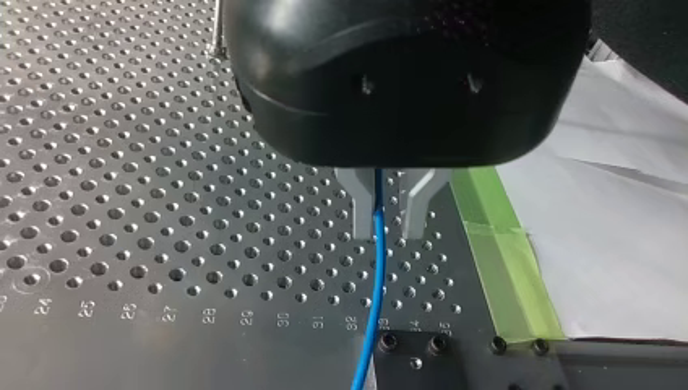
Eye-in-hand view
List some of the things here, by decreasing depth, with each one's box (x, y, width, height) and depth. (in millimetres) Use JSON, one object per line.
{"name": "white paper sheet", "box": [498, 60, 190, 281], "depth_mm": 447}
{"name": "green tape strip", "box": [451, 167, 114, 176], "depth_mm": 336}
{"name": "black screw", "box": [532, 338, 16, 18], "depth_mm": 311}
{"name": "black screw", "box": [490, 336, 18, 18], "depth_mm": 302}
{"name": "black screw", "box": [428, 335, 21, 21], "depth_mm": 286}
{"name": "black screw", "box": [380, 333, 18, 20], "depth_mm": 279}

